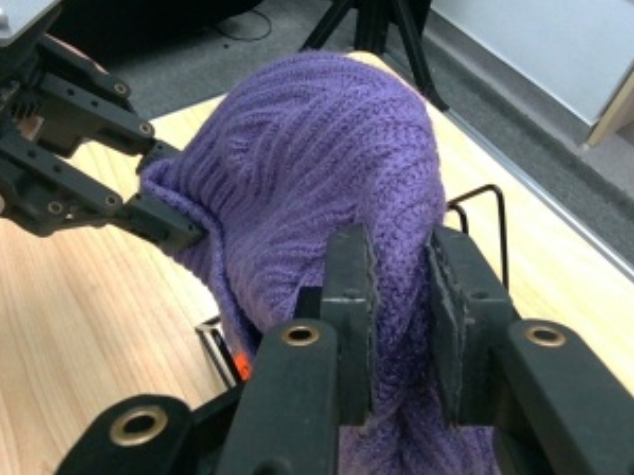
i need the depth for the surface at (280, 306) Measured from the camera, the surface at (280, 306) is 145mm away.
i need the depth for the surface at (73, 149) Measured from the camera, the surface at (73, 149) is 244mm away.
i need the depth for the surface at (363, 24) Measured from the camera, the surface at (363, 24) is 1455mm away.
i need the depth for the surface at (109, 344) Measured from the camera, the surface at (109, 344) is 364mm away.
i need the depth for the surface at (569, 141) Measured from the camera, the surface at (569, 141) is 1357mm away.
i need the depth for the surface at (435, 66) Measured from the camera, the surface at (435, 66) is 1562mm away.
